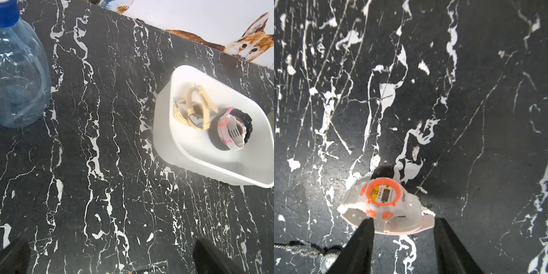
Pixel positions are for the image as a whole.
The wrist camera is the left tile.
Tell the distance of the fingers tips to the storage box @ <163, 126>. Use centimetres.
roughly 20.4 centimeters
